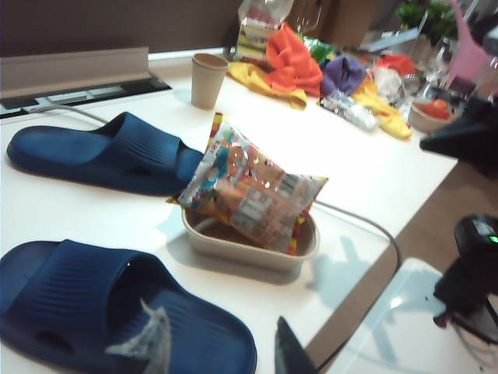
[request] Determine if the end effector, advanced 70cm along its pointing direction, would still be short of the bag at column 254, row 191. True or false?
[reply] False.
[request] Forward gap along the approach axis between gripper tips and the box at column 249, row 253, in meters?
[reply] Approx. 0.283m.
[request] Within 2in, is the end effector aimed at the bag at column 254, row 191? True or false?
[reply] False.
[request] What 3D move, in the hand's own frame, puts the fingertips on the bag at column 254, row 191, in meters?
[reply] 0.004m right / 0.141m down / 0.325m forward.
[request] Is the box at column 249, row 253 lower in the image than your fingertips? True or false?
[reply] False.
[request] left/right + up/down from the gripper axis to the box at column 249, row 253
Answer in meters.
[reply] 0.001m left / 0.207m down.
